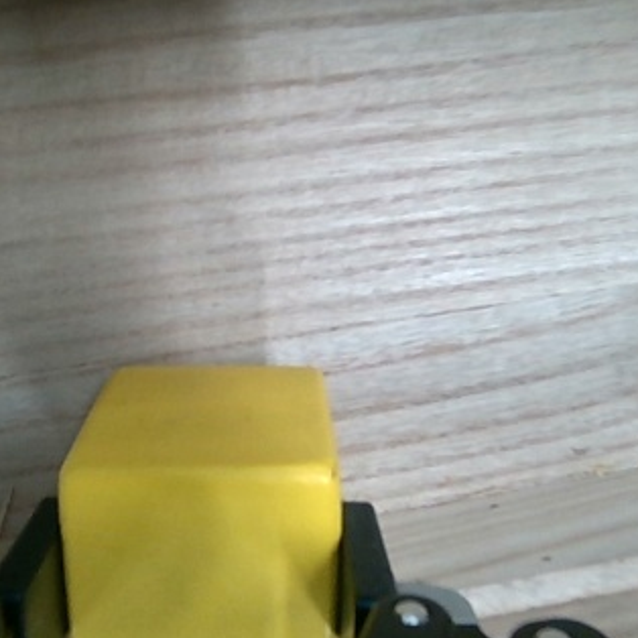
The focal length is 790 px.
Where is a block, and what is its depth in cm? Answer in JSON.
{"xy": [202, 531], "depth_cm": 13.9}
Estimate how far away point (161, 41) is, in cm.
19.0
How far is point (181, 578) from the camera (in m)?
0.14
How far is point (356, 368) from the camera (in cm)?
21.0
